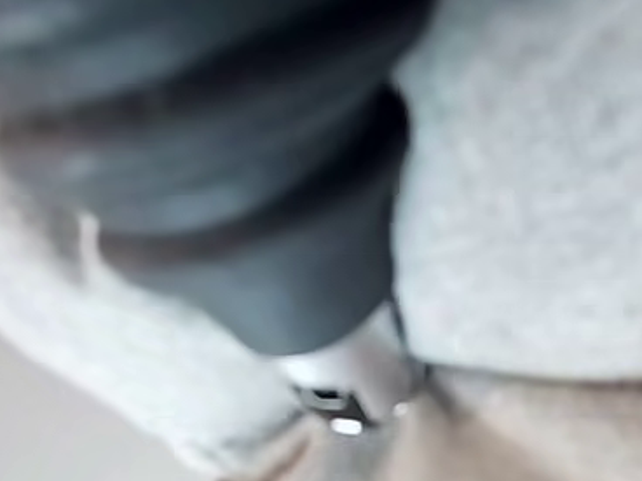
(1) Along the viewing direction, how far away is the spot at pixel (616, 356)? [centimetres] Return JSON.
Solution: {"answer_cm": 7.8}
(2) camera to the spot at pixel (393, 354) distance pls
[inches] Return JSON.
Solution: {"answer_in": 3.7}
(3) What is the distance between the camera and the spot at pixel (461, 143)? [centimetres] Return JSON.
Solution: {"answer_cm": 7.4}
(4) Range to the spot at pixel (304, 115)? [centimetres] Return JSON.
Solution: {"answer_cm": 6.6}
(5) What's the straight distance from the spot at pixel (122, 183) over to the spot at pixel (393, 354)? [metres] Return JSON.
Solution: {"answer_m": 0.053}
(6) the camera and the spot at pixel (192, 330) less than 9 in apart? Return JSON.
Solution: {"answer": true}
